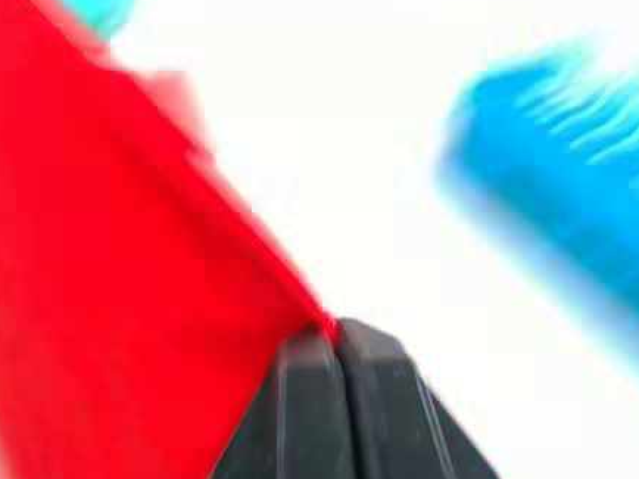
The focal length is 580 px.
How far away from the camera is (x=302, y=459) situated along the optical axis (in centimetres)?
6.0

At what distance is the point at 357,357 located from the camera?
76 mm

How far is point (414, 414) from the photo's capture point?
0.066m

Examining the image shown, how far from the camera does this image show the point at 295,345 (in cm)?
8.2

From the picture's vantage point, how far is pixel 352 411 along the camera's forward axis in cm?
6.7

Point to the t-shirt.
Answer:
(108, 329)

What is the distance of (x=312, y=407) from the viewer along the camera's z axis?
67mm

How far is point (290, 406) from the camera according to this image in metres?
0.067

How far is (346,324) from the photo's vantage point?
0.087 meters
